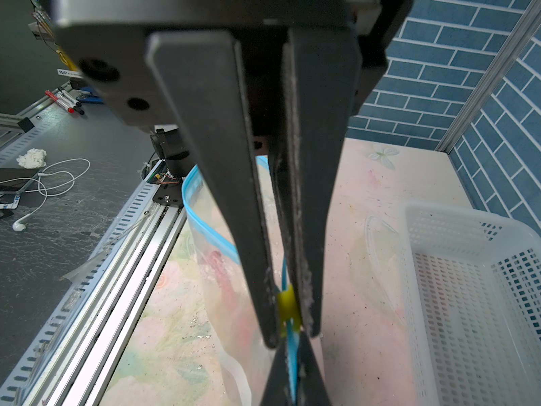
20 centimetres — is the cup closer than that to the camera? Can't see any cup.
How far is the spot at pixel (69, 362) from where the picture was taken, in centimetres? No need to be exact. 36
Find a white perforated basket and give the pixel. (487, 298)
